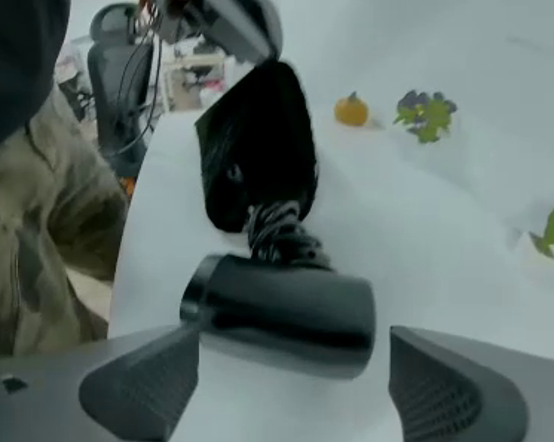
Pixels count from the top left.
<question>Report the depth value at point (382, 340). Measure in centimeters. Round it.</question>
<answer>17</answer>
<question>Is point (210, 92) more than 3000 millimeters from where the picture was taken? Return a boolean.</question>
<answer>False</answer>
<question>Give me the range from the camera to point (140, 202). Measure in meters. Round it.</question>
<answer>0.29</answer>
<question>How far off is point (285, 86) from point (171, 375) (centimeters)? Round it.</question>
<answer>22</answer>
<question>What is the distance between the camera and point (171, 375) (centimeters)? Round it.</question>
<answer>6</answer>
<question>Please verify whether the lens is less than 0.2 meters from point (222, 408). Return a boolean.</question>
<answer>True</answer>
